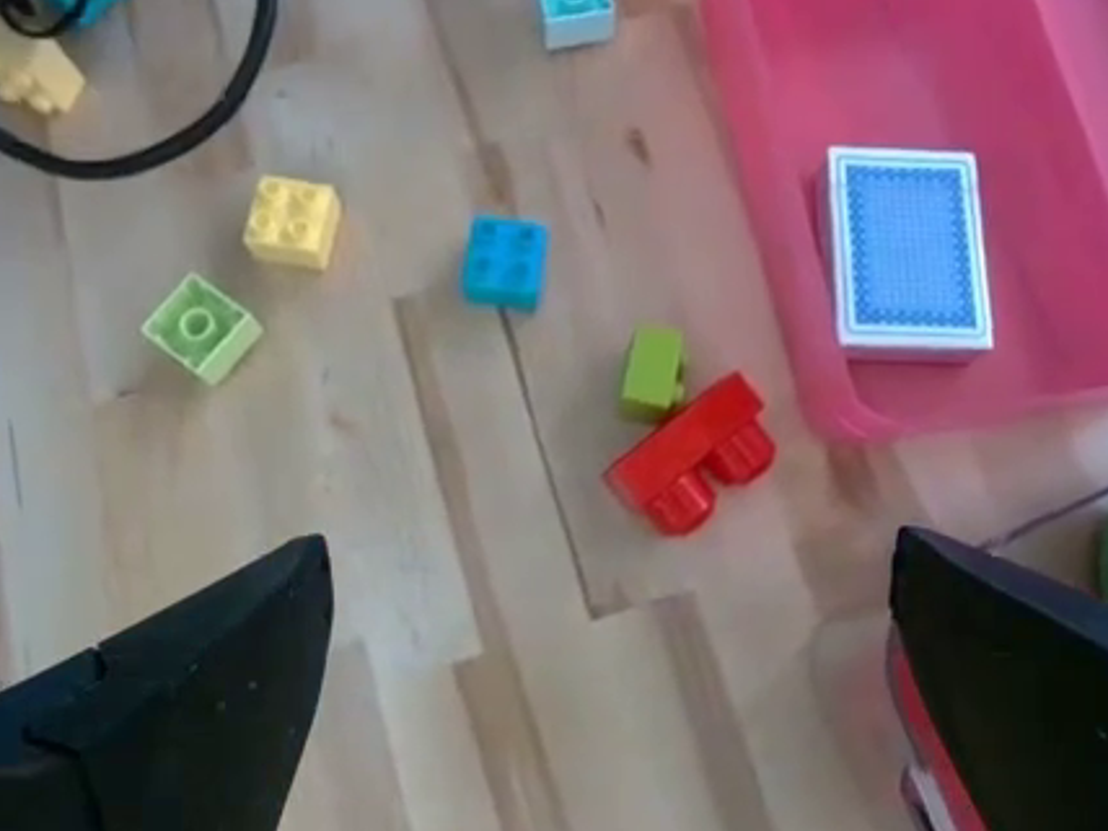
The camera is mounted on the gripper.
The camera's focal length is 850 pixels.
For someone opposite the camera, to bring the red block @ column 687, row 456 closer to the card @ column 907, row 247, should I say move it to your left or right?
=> left
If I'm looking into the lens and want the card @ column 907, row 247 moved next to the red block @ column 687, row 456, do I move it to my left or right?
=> right
